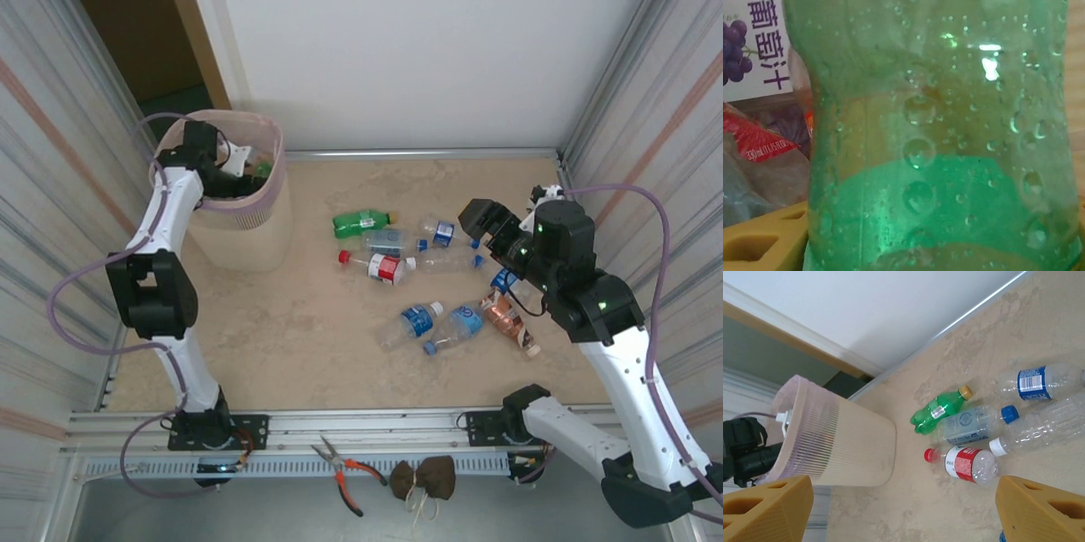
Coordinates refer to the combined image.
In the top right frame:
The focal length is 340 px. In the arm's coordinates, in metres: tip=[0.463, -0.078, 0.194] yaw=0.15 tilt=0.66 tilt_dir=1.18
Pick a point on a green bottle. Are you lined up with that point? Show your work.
Green bottle: pixel (933, 82)
Going straight down, the gripper lands at: (941, 209)
Offset right in the image ~ -0.014 m
Offset up in the image ~ 0.032 m
Image right, in the arm's axes = (cos(yaw), sin(yaw)) = (cos(0.15), sin(0.15)) = (0.989, 0.149)
Image up, in the arm's axes = (-sin(yaw), cos(yaw)) = (-0.149, 0.989)
Move = offset right * image right + offset up * image up = -0.014 * (0.989, 0.149) + 0.032 * (-0.149, 0.989) = (-0.019, 0.030) m
Target = tip + move = (0.463, -0.078) + (-0.019, 0.030) = (0.444, -0.048) m
Distance to move = sqrt((-0.019)**2 + 0.030**2) = 0.036 m
Lined up (within 0.02 m)? 0.036 >= 0.02, so no
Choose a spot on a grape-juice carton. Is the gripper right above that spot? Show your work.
Grape-juice carton: pixel (732, 48)
Going straight down, the gripper lands at: (941, 209)
Offset right in the image ~ -0.074 m
Offset up in the image ~ 0.063 m
Image right, in the arm's axes = (cos(yaw), sin(yaw)) = (cos(0.15), sin(0.15)) = (0.989, 0.149)
Image up, in the arm's axes = (-sin(yaw), cos(yaw)) = (-0.149, 0.989)
Move = offset right * image right + offset up * image up = -0.074 * (0.989, 0.149) + 0.063 * (-0.149, 0.989) = (-0.083, 0.051) m
Target = tip + move = (0.463, -0.078) + (-0.083, 0.051) = (0.380, -0.027) m
Distance to move = sqrt((-0.083)**2 + 0.051**2) = 0.097 m
Lined up (within 0.02 m)? 0.097 >= 0.02, so no
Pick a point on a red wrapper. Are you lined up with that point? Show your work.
Red wrapper: pixel (728, 129)
Going straight down, the gripper lands at: (941, 209)
Offset right in the image ~ -0.063 m
Offset up in the image ~ 0.022 m
Image right, in the arm's axes = (cos(yaw), sin(yaw)) = (cos(0.15), sin(0.15)) = (0.989, 0.149)
Image up, in the arm's axes = (-sin(yaw), cos(yaw)) = (-0.149, 0.989)
Move = offset right * image right + offset up * image up = -0.063 * (0.989, 0.149) + 0.022 * (-0.149, 0.989) = (-0.066, 0.012) m
Target = tip + move = (0.463, -0.078) + (-0.066, 0.012) = (0.397, -0.066) m
Distance to move = sqrt((-0.066)**2 + 0.012**2) = 0.067 m
Lined up (within 0.02 m)? 0.067 >= 0.02, so no
